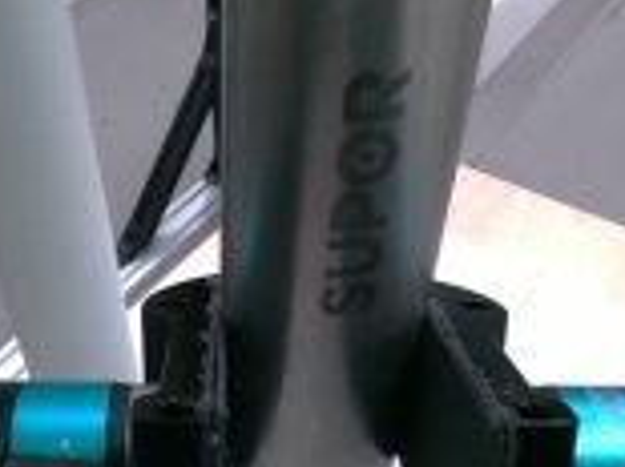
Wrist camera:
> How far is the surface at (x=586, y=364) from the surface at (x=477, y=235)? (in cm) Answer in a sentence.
The straight-line distance between the surface at (x=586, y=364) and the surface at (x=477, y=235) is 13.3 cm.
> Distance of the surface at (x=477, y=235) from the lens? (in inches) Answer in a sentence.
The distance from the camera to the surface at (x=477, y=235) is 25.6 in.
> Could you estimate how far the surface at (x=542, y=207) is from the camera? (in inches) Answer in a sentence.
The estimated depth of the surface at (x=542, y=207) from the camera is 26.8 in.
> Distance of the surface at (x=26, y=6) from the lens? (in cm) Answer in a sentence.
From where the picture was taken, the surface at (x=26, y=6) is about 10.1 cm away.
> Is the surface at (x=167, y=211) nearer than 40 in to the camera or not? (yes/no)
No
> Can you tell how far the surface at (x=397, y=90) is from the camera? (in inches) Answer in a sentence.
Along the camera's viewing axis, the surface at (x=397, y=90) is 3.0 in out.
